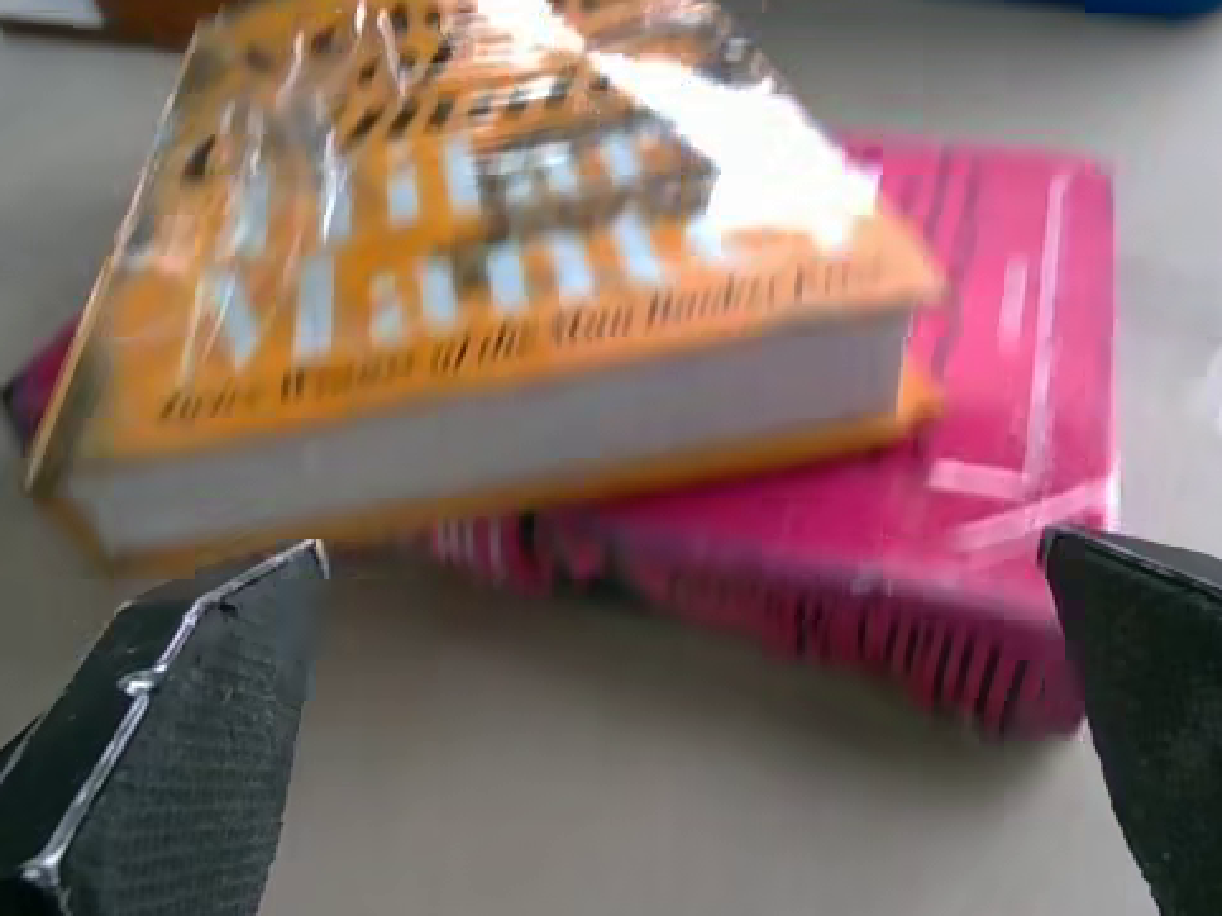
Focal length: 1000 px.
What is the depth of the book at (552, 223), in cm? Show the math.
Physical size ≈ 13.9 cm
Edges: (87, 307), (861, 169)
Size in pixels = √((861 − 87)² + (307 − 169)²) = 786 px
Depth = focal length × physical size ÷ size in pixels = 1000 × 13.9 ÷ 786 = 17.7 cm
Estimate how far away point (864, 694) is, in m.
0.15
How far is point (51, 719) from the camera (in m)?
0.07
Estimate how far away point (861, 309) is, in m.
0.14
